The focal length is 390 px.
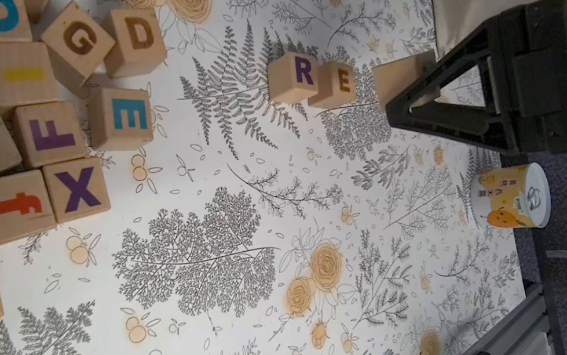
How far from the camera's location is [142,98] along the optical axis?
22.6 cm

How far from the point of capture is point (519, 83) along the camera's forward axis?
0.20 meters

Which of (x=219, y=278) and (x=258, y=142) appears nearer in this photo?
(x=219, y=278)

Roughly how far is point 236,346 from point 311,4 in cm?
29.7

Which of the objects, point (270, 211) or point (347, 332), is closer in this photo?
point (270, 211)

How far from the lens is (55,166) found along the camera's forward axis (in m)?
0.19

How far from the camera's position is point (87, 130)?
22.8 cm

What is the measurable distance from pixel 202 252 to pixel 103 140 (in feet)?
0.34

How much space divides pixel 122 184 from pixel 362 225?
9.55 inches

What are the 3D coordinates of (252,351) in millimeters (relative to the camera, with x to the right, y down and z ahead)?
(-25, 124, 291)

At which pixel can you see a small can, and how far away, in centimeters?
(512,202), 52.1 centimeters

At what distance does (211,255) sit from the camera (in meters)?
0.28

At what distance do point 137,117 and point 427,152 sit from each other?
0.37 meters

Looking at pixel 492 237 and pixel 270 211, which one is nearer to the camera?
pixel 270 211

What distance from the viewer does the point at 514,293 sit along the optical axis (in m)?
0.61

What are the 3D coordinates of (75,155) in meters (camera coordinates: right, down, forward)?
(-0.112, -0.011, 0.195)

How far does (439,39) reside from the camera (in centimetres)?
54.5

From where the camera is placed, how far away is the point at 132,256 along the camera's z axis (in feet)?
0.78
